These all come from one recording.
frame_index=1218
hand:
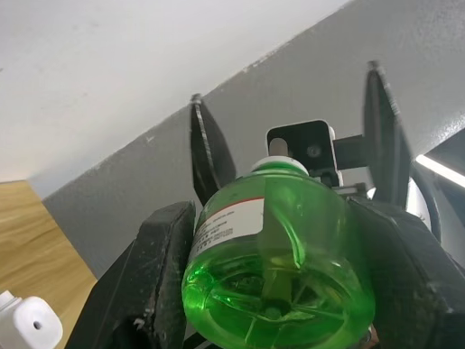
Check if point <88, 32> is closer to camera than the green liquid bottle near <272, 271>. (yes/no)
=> No.
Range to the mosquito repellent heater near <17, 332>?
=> 0.327 metres.
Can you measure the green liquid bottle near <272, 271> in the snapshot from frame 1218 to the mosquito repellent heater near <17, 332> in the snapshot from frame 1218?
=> 0.350 metres.
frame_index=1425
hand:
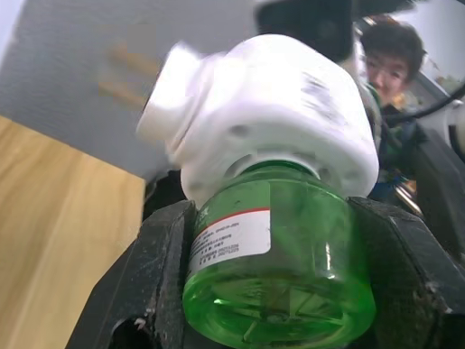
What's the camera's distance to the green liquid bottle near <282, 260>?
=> 0.069 metres.
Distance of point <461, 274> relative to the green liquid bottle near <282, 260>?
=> 0.032 metres.
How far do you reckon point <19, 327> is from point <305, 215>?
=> 0.301 metres.
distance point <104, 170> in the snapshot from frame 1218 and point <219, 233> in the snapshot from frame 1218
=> 0.741 metres.
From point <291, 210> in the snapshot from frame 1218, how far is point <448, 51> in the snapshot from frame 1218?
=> 0.831 metres.
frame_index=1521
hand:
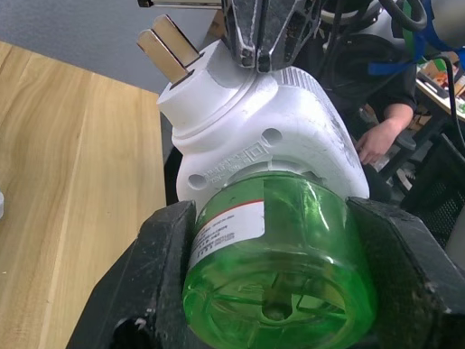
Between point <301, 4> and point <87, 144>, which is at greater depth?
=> Point <87, 144>.
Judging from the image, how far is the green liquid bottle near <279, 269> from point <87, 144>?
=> 0.378 metres.
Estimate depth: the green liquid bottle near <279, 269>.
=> 0.071 metres.
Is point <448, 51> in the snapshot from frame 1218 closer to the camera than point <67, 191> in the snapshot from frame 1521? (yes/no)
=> No.
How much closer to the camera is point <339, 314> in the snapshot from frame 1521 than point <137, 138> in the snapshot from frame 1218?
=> 0.708 metres.
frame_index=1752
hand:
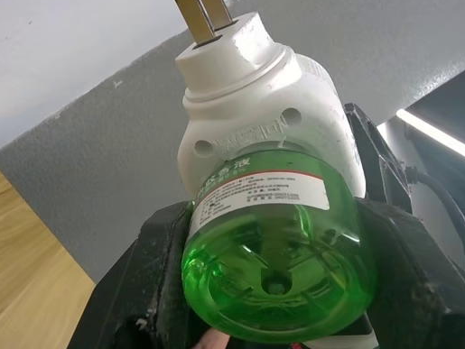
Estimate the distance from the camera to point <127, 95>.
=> 0.670 metres.
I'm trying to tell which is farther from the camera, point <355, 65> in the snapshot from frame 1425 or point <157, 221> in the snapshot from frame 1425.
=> Point <355, 65> in the snapshot from frame 1425.
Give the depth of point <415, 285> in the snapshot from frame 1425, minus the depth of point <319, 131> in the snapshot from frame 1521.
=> -0.036 metres.
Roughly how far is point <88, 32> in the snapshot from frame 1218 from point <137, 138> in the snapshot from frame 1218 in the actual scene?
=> 0.457 metres.
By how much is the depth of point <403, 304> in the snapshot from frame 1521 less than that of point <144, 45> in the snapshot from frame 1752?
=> 0.565 metres.
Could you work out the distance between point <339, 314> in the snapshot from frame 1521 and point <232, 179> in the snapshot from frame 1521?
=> 0.047 metres.
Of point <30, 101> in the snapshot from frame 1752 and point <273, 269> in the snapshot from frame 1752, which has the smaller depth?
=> Point <273, 269> in the snapshot from frame 1752.
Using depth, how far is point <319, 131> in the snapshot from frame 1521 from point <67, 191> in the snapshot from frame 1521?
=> 0.304 metres.
